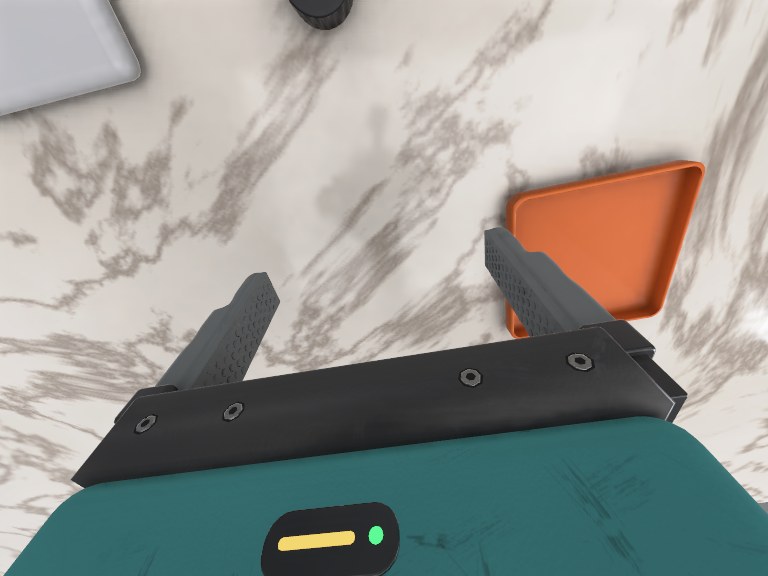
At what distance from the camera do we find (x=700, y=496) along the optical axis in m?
0.04

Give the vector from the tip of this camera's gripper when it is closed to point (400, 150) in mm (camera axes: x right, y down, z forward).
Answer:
(16, -86, 54)

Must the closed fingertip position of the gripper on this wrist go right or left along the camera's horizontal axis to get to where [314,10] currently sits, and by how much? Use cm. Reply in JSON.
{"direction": "left", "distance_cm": 3.1}

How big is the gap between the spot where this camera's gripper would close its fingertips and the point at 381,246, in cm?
9.1

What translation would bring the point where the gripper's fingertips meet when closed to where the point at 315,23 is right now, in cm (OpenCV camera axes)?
(-3.4, -13.7, 1.2)

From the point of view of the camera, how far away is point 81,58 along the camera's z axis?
0.536 ft

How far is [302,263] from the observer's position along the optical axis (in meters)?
0.25

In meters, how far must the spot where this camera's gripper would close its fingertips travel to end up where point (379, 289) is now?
0.11

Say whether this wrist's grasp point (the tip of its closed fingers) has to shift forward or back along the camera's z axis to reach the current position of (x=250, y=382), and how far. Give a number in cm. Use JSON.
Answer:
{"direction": "back", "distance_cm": 8.3}

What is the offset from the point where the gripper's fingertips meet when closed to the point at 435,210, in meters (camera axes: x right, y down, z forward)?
(0.044, -0.049, 0.075)

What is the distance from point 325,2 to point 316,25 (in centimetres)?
2.0

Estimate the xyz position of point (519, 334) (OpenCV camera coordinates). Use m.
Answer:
(0.124, 0.043, 0.270)

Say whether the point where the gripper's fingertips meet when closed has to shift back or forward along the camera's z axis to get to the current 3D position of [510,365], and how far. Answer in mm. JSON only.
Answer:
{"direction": "back", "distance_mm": 94}

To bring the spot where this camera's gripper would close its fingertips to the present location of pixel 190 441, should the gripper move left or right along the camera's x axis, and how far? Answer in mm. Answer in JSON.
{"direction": "left", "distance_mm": 34}

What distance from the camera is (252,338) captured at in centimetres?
12.9

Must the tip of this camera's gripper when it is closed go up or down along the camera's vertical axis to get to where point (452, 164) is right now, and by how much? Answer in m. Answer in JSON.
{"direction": "up", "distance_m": 0.078}

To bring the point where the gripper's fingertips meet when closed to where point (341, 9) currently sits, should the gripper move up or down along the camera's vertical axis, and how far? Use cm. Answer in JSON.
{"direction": "up", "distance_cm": 13.6}

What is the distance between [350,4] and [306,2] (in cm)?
2.8

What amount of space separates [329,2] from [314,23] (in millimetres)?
18

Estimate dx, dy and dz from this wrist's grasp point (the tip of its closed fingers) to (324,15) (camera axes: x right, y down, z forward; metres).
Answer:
(-0.026, -0.131, 0.000)
